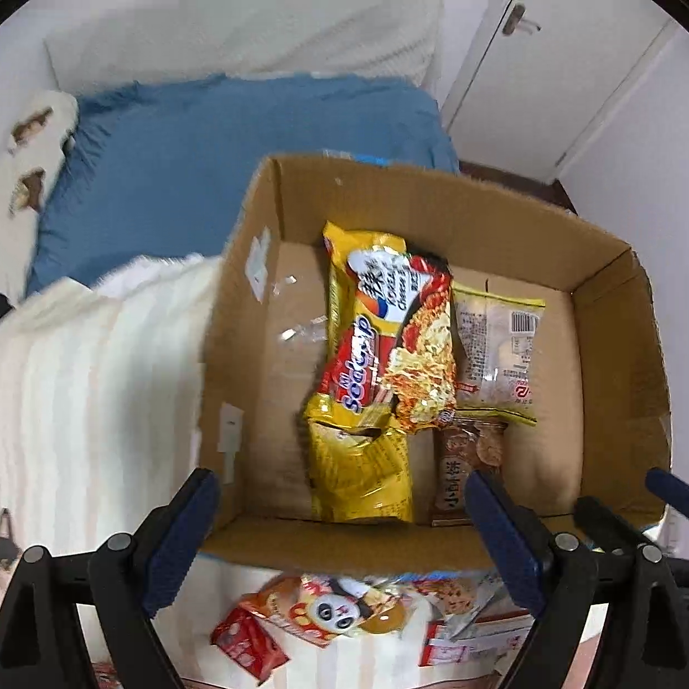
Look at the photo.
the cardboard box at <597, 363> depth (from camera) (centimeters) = 26.7
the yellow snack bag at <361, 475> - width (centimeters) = 6.5
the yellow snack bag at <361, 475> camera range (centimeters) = 20.9
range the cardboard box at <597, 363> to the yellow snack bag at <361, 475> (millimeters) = 261
